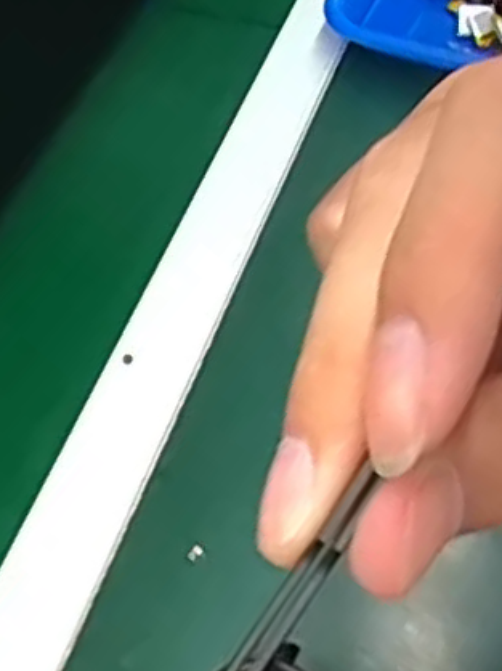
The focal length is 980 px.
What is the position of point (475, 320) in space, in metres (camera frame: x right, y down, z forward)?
(0.028, -0.002, 0.121)

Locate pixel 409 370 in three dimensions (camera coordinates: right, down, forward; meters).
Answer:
(0.020, 0.004, 0.123)

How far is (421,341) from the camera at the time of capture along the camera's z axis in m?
0.122

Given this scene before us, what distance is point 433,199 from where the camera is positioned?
125 millimetres

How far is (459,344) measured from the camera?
0.399ft

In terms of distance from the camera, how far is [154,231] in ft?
1.678

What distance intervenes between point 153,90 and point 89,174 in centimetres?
6.1

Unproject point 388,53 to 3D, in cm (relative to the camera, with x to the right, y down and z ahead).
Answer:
(7.8, -15.8, 53.5)

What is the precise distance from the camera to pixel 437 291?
12.2 centimetres

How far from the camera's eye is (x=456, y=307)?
0.122m

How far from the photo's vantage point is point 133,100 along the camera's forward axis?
1.819ft

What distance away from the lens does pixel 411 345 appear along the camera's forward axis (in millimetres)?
123

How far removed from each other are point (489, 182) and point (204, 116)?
0.444 metres

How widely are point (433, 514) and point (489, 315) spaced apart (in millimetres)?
27

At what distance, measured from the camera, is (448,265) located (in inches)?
4.80
